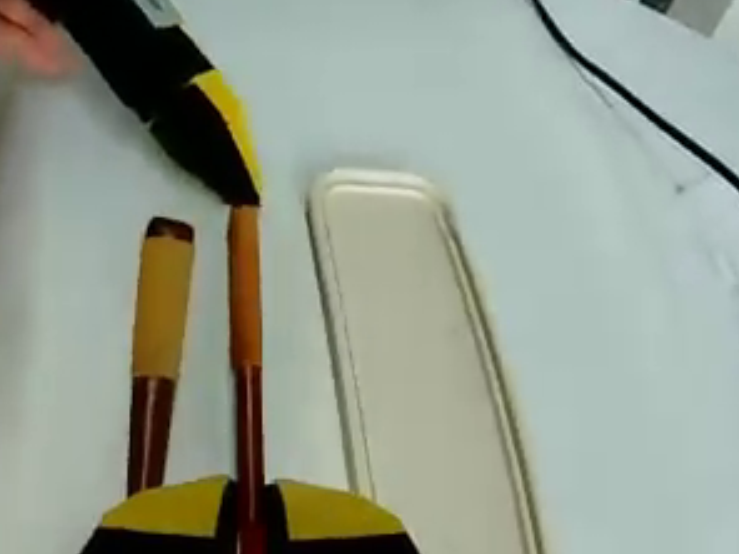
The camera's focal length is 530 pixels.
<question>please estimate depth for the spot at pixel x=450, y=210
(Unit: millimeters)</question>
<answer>Estimated at 199 millimeters.</answer>
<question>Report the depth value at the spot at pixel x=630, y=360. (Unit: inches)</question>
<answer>The spot at pixel x=630, y=360 sits about 7.7 inches away.</answer>
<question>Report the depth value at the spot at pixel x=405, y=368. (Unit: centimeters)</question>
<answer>Roughly 16.0 centimeters.</answer>
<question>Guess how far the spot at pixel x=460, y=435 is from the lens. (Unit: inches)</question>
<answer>It's 6.0 inches away.</answer>
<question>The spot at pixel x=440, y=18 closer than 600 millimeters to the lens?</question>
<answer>Yes</answer>
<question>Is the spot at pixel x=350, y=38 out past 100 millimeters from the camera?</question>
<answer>Yes</answer>
